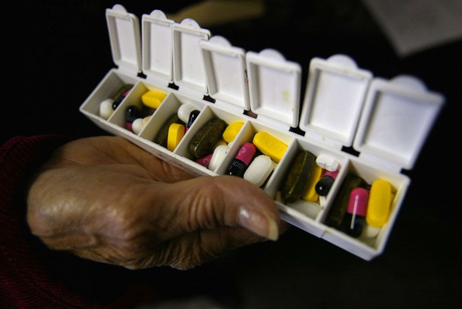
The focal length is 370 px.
| gripper opening for the capsule at column 378, row 206 | 8mm. |
| depth to the hinged lid at column 334, row 99 | 131mm. |
| the hinged lid at column 334, row 99 breadth | 20mm. |
| object length the capsule at column 378, row 206 | 20mm. |
